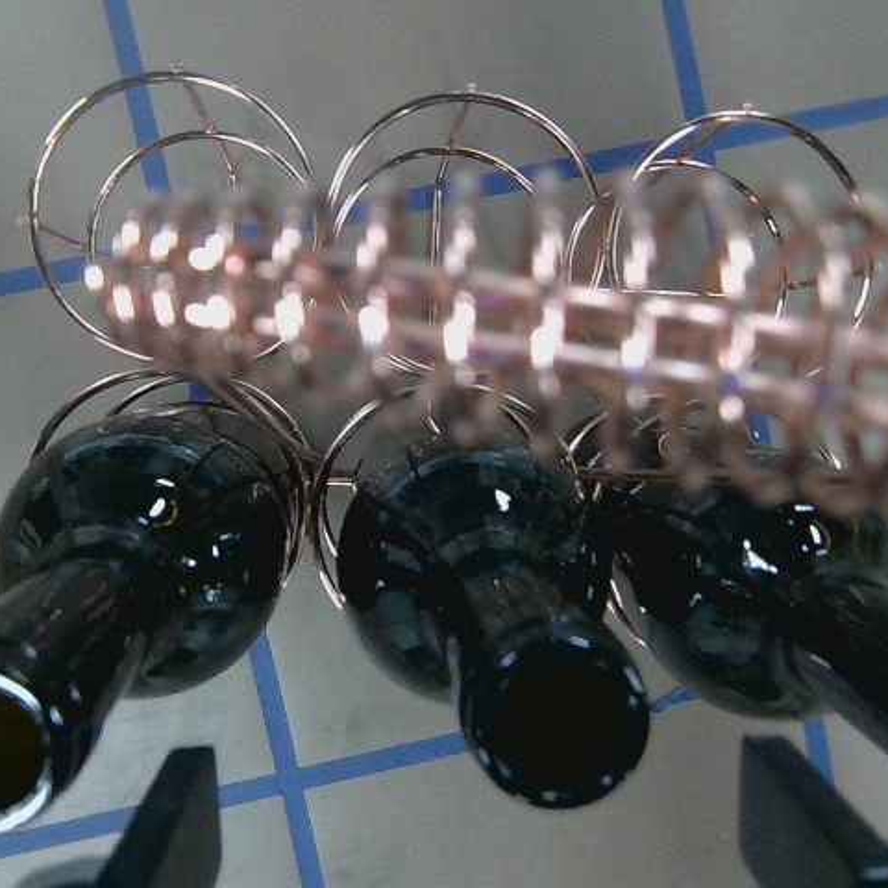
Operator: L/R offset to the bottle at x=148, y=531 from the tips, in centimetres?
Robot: left: 6.8 cm
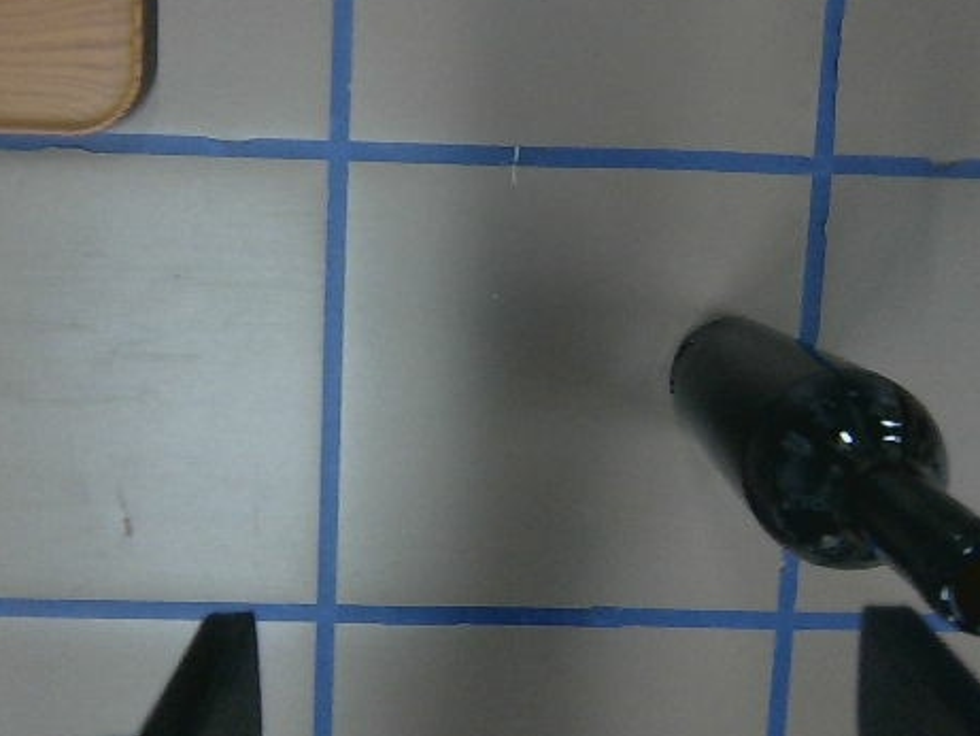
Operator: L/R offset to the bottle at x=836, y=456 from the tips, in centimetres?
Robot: right: 10.8 cm
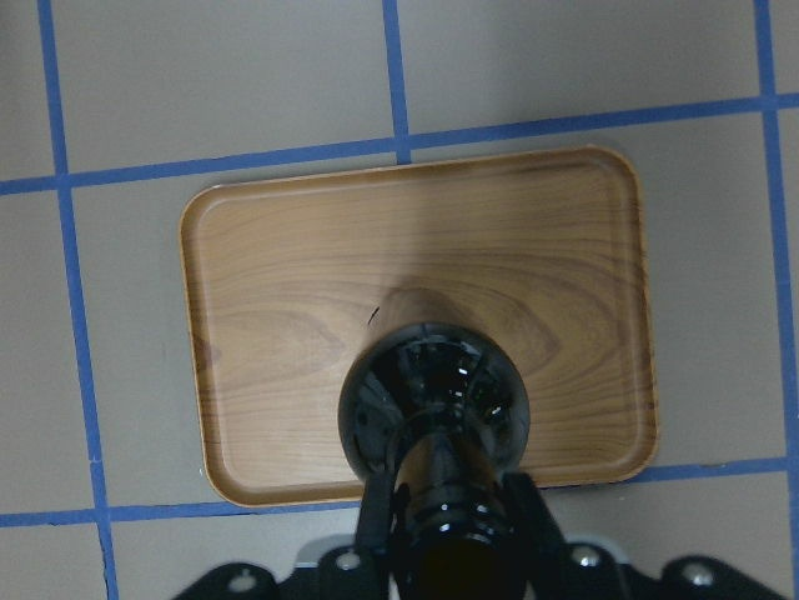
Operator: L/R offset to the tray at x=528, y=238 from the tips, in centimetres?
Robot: right: 7.2 cm
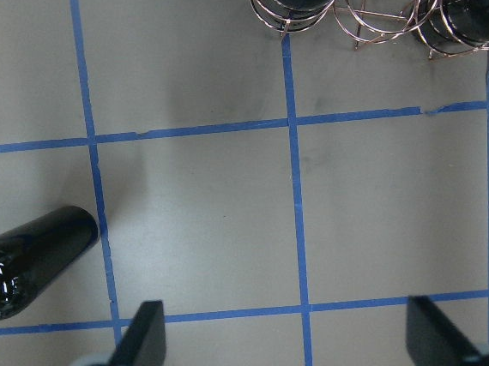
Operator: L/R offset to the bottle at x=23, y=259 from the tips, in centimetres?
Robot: left: 21.5 cm
